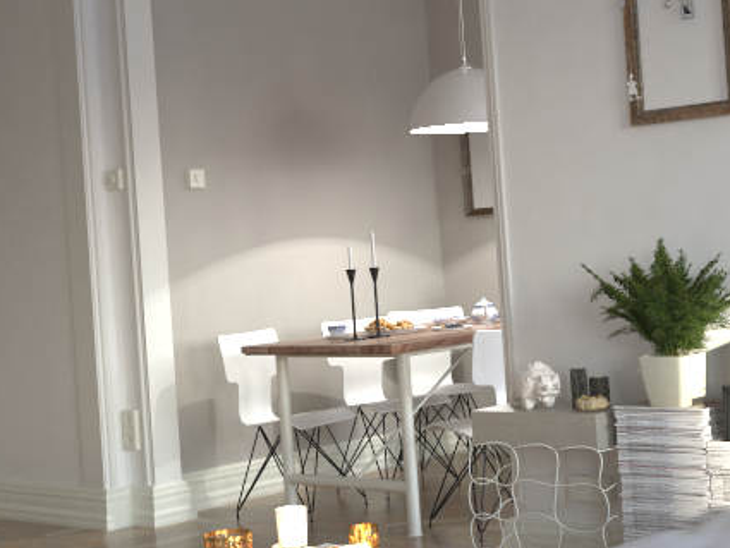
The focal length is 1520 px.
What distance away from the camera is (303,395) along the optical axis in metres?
7.41

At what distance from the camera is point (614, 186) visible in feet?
15.8

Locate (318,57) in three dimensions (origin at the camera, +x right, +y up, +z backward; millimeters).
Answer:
(-230, 1079, -7568)

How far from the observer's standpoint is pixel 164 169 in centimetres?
685

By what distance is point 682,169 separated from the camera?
465 cm

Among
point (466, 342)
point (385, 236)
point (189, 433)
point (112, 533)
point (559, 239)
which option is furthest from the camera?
point (385, 236)

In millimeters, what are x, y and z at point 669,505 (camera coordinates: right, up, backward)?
(892, -679, -4459)

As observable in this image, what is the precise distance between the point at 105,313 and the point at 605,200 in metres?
2.59

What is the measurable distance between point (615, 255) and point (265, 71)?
2.93m

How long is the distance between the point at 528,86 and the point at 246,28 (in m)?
2.51

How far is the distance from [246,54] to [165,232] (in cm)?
99

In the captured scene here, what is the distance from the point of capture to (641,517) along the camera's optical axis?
4533 mm

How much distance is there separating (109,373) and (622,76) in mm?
2832

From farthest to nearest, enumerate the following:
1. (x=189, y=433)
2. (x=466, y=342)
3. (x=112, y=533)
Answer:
(x=189, y=433)
(x=112, y=533)
(x=466, y=342)

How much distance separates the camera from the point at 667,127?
4671 millimetres

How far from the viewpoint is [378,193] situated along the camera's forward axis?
25.7 ft

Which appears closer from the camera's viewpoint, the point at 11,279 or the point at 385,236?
the point at 11,279

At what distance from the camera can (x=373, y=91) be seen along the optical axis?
7.84 m

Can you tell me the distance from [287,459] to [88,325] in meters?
1.04

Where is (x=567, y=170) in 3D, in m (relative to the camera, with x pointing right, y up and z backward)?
(0.66, 0.34, -4.95)

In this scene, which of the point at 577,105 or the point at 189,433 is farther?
the point at 189,433

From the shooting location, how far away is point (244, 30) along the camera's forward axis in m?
7.22

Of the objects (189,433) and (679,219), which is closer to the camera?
(679,219)
